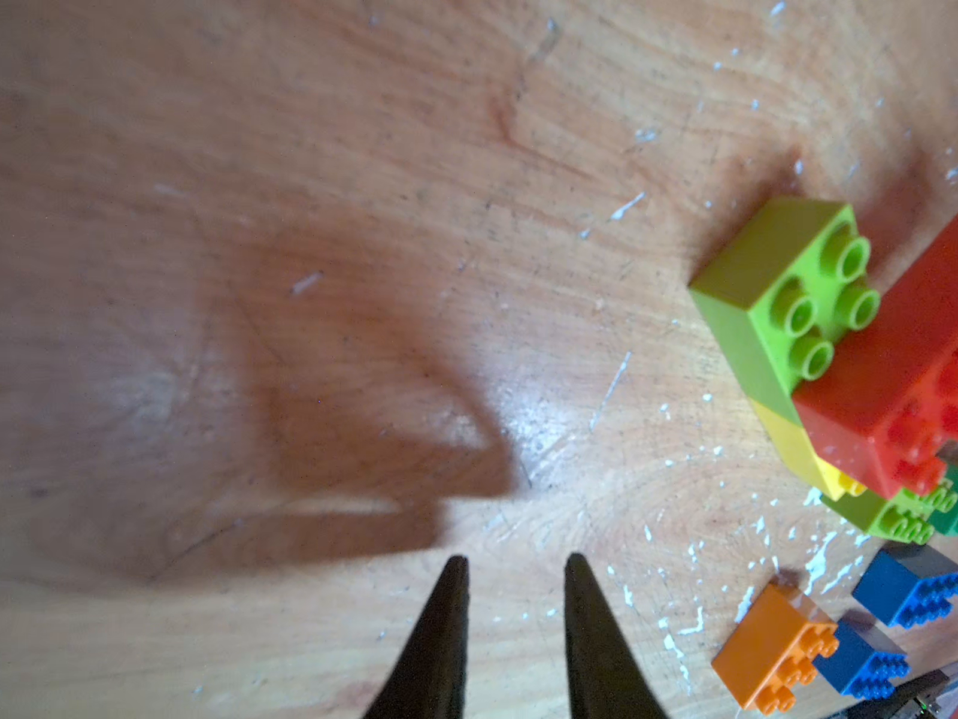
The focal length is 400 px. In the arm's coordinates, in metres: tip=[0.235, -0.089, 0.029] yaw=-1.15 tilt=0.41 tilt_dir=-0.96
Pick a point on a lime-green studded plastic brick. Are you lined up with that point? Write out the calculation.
Lime-green studded plastic brick: at (782, 293)
Going straight down, the gripper lands at: (491, 527)
Offset right in the picture ≈ 0.062 m
Offset up in the picture ≈ 0.059 m
Picture right, in the arm's axes = (cos(yaw), sin(yaw)) = (cos(-1.15), sin(-1.15)) = (0.408, -0.913)
Picture up, in the arm's axes = (-sin(yaw), cos(yaw)) = (0.913, 0.408)
Move = offset right * picture right + offset up * picture up = 0.062 * (0.408, -0.913) + 0.059 * (0.913, 0.408) = (0.079, -0.033) m
New position = tip + move = (0.235, -0.089) + (0.079, -0.033) = (0.314, -0.122) m
Length of the move = sqrt(0.079^2 + (-0.033)^2) = 0.086 m
Lined up (within 0.02 m)? 0.086 >= 0.02, so no
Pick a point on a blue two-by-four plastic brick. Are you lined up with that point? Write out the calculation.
Blue two-by-four plastic brick: at (910, 580)
Going straight down, the gripper lands at: (491, 527)
Offset right in the picture ≈ 0.223 m
Offset up in the picture ≈ -0.103 m
Picture right, in the arm's axes = (cos(yaw), sin(yaw)) = (cos(-1.15), sin(-1.15)) = (0.408, -0.913)
Picture up, in the arm's axes = (-sin(yaw), cos(yaw)) = (0.913, 0.408)
Move = offset right * picture right + offset up * picture up = 0.223 * (0.408, -0.913) + (-0.103) * (0.913, 0.408) = (-0.003, -0.246) m
New position = tip + move = (0.235, -0.089) + (-0.003, -0.246) = (0.232, -0.335) m
Length of the move = sqrt((-0.003)^2 + (-0.246)^2) = 0.246 m
Lined up (within 0.02 m)? 0.246 >= 0.02, so no
